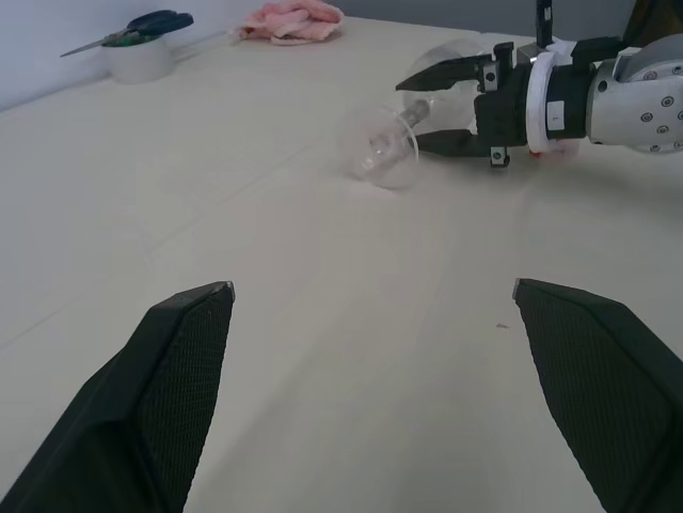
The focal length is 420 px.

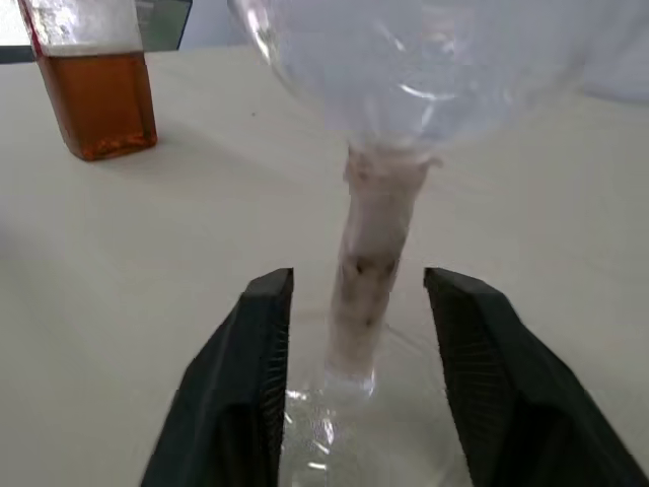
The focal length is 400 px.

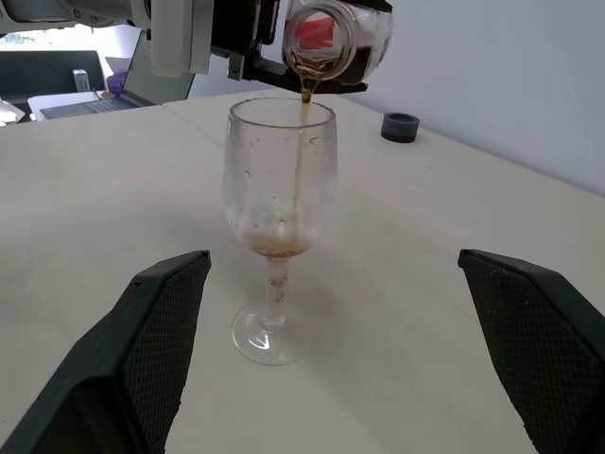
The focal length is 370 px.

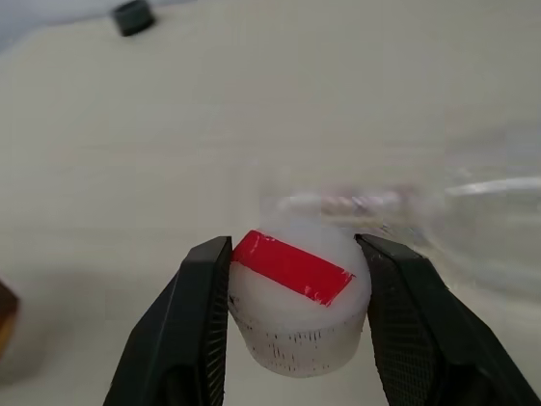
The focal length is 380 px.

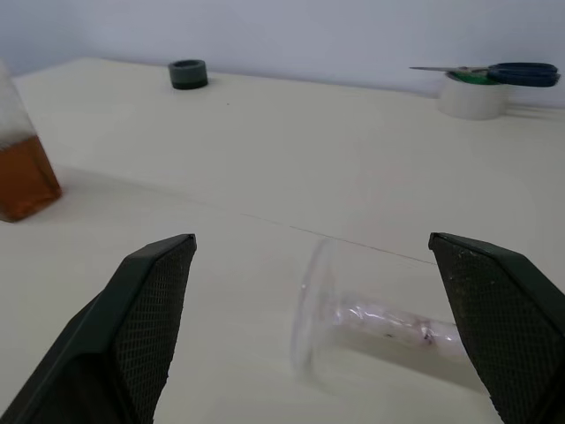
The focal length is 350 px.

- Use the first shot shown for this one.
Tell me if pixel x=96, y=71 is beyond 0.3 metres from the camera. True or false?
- True
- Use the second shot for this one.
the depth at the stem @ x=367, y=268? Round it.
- It's roughly 0.09 metres from the lens.
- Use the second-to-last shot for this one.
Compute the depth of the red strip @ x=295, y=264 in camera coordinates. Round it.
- 0.08 metres.
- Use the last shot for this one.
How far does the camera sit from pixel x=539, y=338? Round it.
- It's about 0.06 metres away.
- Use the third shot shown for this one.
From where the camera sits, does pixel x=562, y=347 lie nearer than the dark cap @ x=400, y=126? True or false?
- True
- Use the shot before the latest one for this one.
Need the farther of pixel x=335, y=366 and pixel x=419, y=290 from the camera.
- Pixel x=335, y=366, I'd say.
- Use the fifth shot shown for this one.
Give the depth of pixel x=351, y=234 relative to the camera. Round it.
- 0.29 metres, roughly.
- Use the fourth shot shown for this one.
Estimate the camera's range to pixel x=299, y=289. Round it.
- 0.08 metres or so.
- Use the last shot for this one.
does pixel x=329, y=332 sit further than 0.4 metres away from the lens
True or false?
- False
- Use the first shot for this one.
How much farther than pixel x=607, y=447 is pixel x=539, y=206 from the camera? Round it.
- Looks like 0.24 metres.
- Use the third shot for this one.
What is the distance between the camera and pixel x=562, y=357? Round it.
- 0.06 metres or so.
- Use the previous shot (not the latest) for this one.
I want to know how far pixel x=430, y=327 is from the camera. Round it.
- About 0.06 metres from the camera.
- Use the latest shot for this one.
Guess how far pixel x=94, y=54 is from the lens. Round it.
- About 0.82 metres.
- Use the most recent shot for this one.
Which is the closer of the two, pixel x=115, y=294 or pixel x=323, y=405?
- It looks like pixel x=115, y=294 is nearer.
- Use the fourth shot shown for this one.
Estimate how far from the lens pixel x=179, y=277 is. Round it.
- It's 0.07 metres away.
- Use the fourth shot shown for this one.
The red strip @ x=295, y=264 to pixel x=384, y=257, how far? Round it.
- About 0.02 metres, straight-line.
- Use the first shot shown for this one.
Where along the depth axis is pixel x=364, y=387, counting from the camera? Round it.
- Pixel x=364, y=387 sits about 0.21 metres away.
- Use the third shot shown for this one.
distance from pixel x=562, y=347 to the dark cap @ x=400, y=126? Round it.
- The distance is about 0.65 metres.
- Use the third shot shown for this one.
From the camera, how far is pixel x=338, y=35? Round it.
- I'd say 0.20 metres.
